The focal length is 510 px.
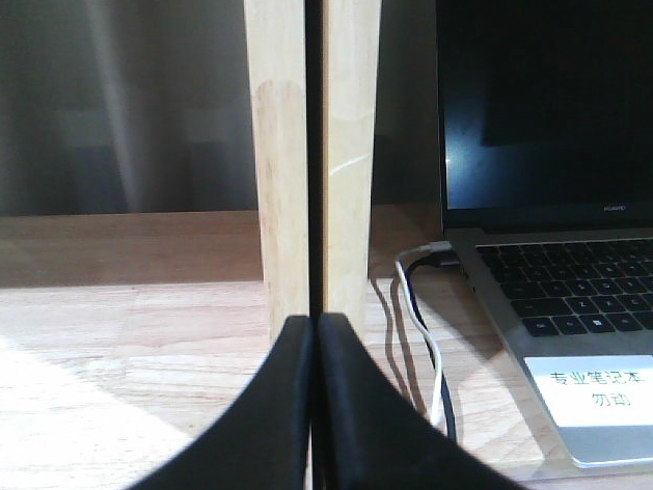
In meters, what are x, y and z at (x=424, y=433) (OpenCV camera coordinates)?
(0.014, 0.028, 0.078)

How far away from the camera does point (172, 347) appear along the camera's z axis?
14.00 inches

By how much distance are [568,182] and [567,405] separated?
0.217 metres

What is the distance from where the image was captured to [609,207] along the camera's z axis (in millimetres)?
442

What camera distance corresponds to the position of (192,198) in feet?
1.930

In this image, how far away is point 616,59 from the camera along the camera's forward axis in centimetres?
40.4

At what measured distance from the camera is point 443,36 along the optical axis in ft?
1.319

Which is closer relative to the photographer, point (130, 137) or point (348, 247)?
point (348, 247)

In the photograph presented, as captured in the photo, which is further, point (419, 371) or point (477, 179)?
point (477, 179)

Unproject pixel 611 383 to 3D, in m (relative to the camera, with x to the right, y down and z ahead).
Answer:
(0.160, 0.078, 0.299)

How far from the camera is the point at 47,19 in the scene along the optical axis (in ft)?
1.652

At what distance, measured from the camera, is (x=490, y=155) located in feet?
1.410

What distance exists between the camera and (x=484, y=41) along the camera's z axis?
0.403 m

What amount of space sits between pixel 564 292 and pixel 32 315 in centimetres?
39.1

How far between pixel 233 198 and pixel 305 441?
1.712 ft

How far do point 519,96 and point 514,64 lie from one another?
2.5 centimetres

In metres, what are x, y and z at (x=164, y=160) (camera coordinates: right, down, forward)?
(-0.180, -0.094, 0.563)

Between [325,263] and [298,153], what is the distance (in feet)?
0.122

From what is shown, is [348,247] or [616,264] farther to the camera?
[616,264]

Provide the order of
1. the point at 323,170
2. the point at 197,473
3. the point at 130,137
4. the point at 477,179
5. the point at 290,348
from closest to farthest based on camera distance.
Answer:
the point at 197,473
the point at 290,348
the point at 323,170
the point at 477,179
the point at 130,137

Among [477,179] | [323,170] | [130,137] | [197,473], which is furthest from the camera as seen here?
[130,137]

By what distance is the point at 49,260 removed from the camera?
1.498 feet

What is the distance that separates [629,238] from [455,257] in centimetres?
14.4
